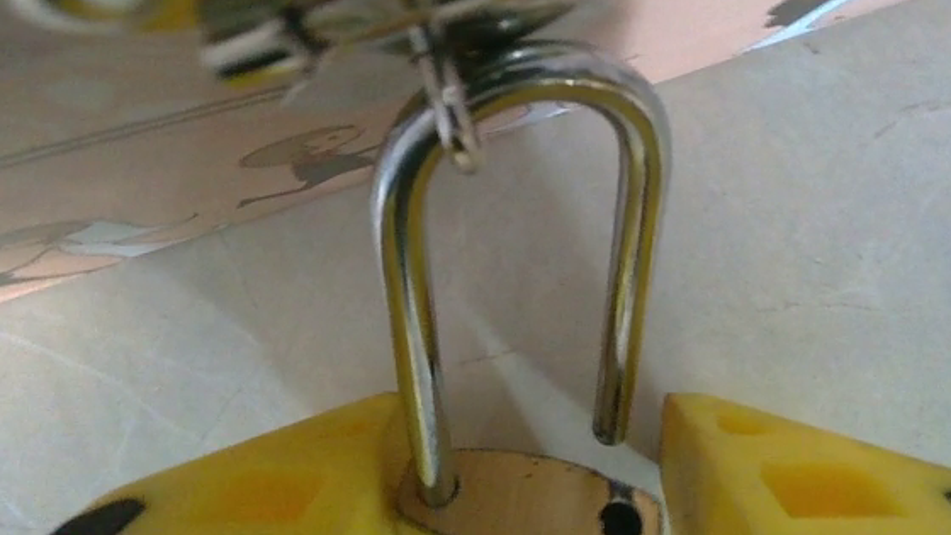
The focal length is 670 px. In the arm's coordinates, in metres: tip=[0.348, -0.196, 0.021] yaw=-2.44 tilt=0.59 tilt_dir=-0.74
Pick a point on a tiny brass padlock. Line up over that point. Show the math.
Tiny brass padlock: at (506, 515)
Spot straight below the gripper: (539, 429)
Offset right in the picture ≈ -0.002 m
Offset up in the picture ≈ -0.006 m
Picture right, in the arm's axes = (cos(yaw), sin(yaw)) = (cos(-2.44), sin(-2.44)) = (-0.764, -0.645)
Picture up, in the arm's axes = (-sin(yaw), cos(yaw)) = (0.645, -0.764)
Move = offset right × picture right + offset up × picture up = -0.002 × (-0.764, -0.645) + (-0.006) × (0.645, -0.764) = (-0.002, 0.006) m
New position = tip + move = (0.348, -0.196) + (-0.002, 0.006) = (0.346, -0.190) m
Distance to move = √((-0.002)² + 0.006²) = 0.006 m
Lined up already (within 0.02 m)? 0.006 < 0.02, so yes
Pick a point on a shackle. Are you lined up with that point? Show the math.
Shackle: at (534, 72)
Spot straight below the gripper: (539, 429)
Offset right in the picture ≈ 0.003 m
Offset up in the picture ≈ 0.038 m
Picture right, in the arm's axes = (cos(yaw), sin(yaw)) = (cos(-2.44), sin(-2.44)) = (-0.764, -0.645)
Picture up, in the arm's axes = (-sin(yaw), cos(yaw)) = (0.645, -0.764)
Move = offset right × picture right + offset up × picture up = 0.003 × (-0.764, -0.645) + 0.038 × (0.645, -0.764) = (0.022, -0.031) m
New position = tip + move = (0.348, -0.196) + (0.022, -0.031) = (0.370, -0.227) m
Distance to move = √(0.022² + (-0.031)²) = 0.038 m
Lined up (within 0.02 m)? 0.038 ≥ 0.02, so no
